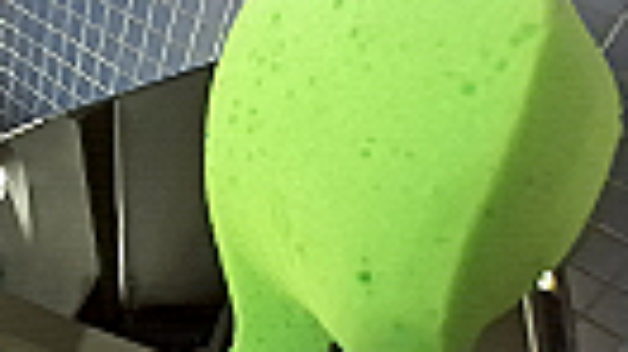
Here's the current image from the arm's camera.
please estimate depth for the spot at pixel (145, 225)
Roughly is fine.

~17 in.

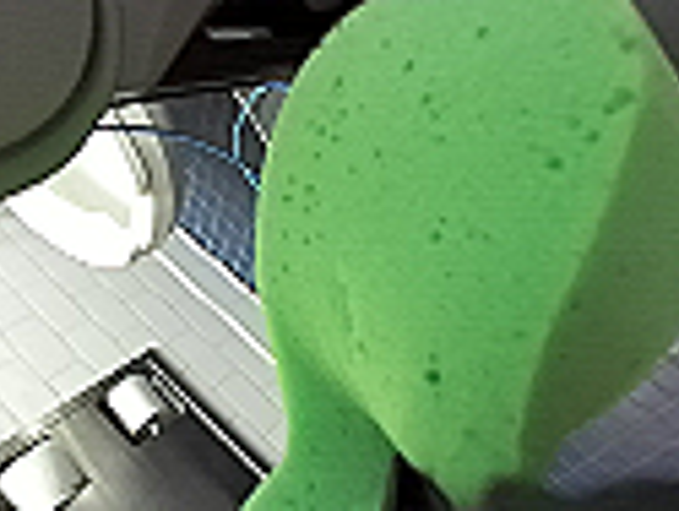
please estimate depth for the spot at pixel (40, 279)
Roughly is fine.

~47 in.

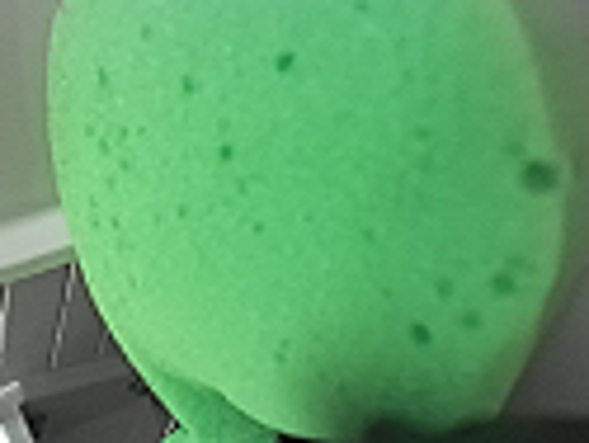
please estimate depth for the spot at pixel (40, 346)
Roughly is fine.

~23 in.

